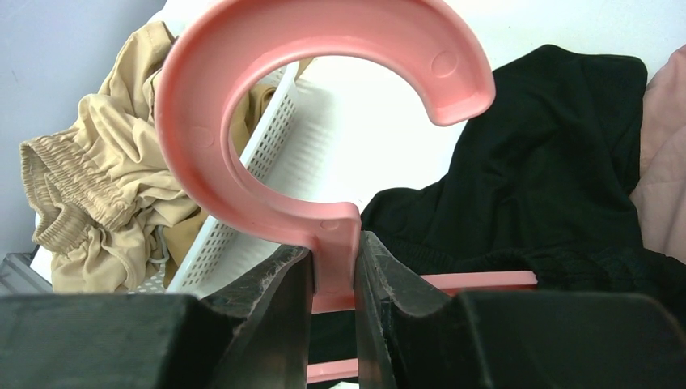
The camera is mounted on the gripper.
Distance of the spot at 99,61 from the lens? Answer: Approximately 62.6cm.
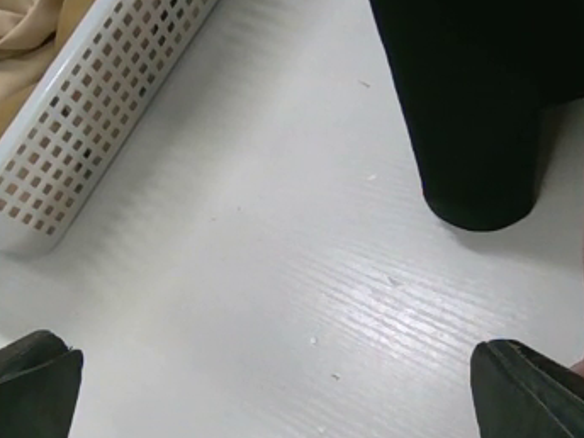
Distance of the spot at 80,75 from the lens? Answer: Approximately 39.8cm.
